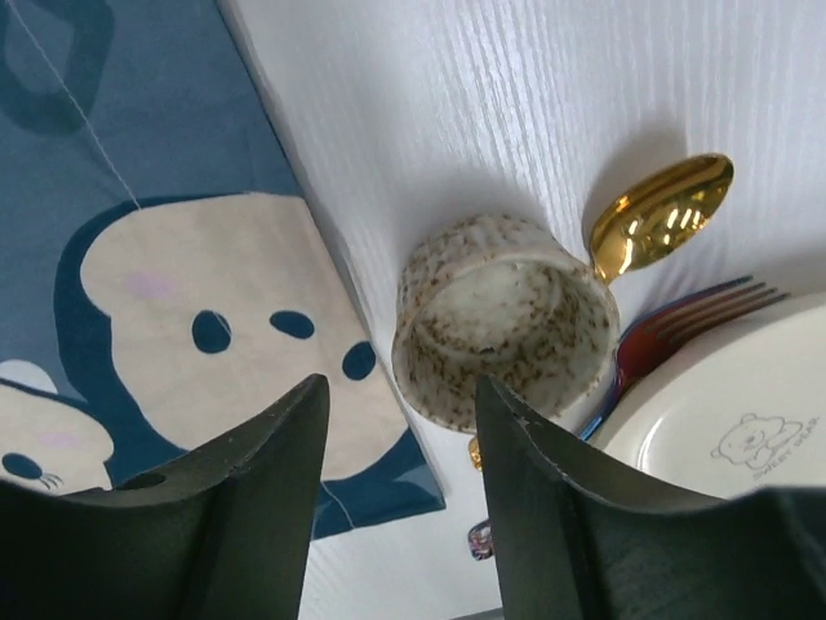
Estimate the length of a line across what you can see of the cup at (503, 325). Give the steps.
Actual span: about 6.9 cm
Opposite edges: (398, 314), (617, 337)
Apparent span = sqrt((617 - 398)^2 + (337 - 314)^2) = 220 px
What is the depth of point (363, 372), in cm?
20.5
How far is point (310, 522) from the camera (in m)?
0.12
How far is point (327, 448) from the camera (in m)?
0.23
